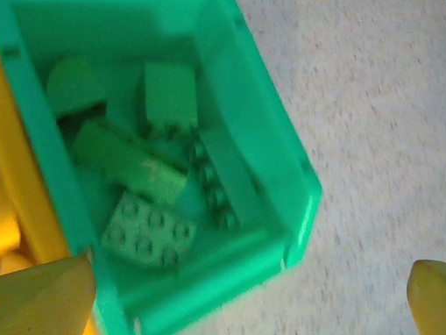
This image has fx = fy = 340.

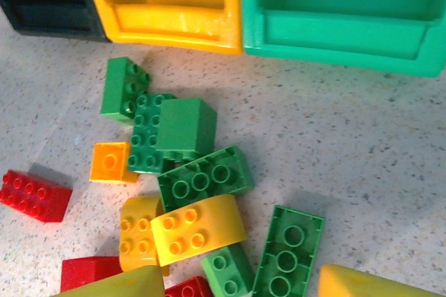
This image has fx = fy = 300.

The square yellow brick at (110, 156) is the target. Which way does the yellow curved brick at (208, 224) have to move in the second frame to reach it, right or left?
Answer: Left
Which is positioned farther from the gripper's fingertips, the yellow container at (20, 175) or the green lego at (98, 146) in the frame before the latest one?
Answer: The green lego
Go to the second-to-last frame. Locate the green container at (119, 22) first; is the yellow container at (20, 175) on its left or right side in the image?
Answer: Left
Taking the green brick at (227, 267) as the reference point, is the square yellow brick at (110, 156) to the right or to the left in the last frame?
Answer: Left
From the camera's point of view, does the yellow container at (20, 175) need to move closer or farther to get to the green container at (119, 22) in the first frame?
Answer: Farther
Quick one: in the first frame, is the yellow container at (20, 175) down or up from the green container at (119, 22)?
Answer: Down
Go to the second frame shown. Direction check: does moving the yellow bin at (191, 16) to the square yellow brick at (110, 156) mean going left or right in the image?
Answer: Left
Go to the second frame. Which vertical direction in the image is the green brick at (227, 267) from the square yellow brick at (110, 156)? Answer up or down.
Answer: Down
